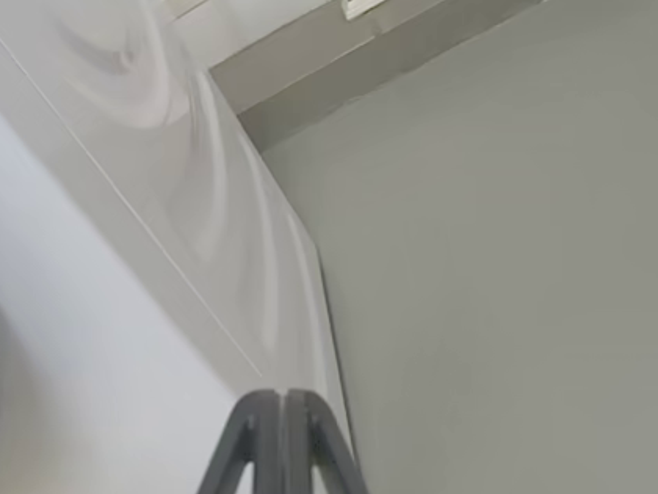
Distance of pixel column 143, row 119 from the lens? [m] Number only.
0.550
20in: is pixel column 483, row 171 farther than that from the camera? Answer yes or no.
yes
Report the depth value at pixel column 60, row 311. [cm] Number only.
42.2
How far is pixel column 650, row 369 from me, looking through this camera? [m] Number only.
0.632
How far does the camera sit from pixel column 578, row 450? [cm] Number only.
60.2
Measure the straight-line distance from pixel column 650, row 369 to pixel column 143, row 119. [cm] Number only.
43.7
